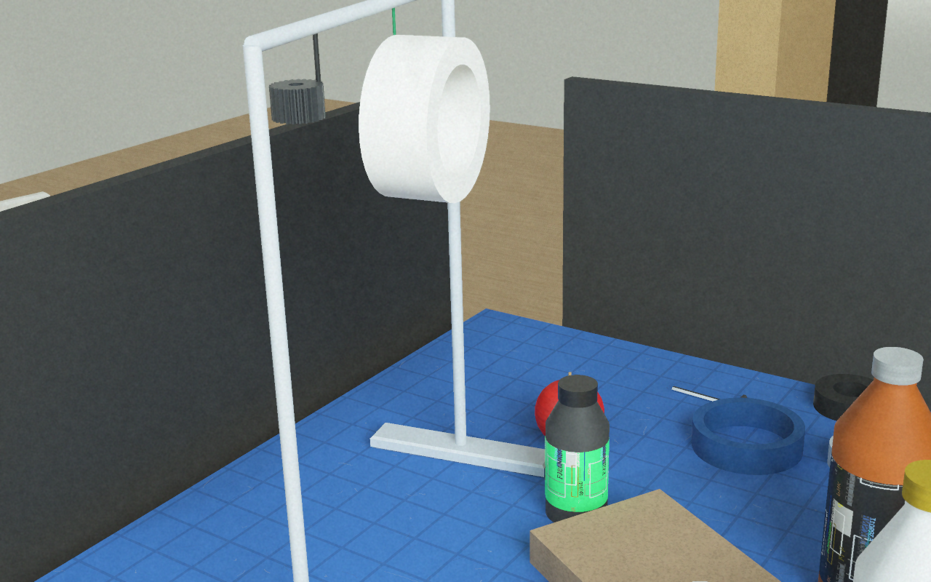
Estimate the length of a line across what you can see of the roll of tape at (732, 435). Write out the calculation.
Actual size ≈ 9.2 cm
Edges: (692, 433), (803, 439)
Apparent size = √((803 - 692)² + (439 - 433)²) = 111 px
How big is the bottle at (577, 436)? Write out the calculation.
Actual size ≈ 10.8 cm
Edges: (577, 375), (577, 514)
Apparent size = 514 - 375 = 139 px
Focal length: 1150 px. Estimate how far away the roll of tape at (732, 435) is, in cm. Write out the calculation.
Depth = focal length · actual size / apparent size = 1150 · 9.2 / 111 = 95.3 cm
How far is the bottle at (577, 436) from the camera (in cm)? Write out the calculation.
Depth = focal length · actual size / apparent size = 1150 · 10.8 / 139 = 89.4 cm
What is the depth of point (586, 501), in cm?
88.2
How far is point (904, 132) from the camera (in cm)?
118.0
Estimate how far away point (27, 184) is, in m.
5.325
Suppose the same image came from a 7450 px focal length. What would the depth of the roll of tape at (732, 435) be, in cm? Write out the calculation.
Depth = focal length · actual size / apparent size = 7450 · 9.2 / 111 = 617.5 cm
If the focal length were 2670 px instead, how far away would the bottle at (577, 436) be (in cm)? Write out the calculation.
Depth = focal length · actual size / apparent size = 2670 · 10.8 / 139 = 207.5 cm
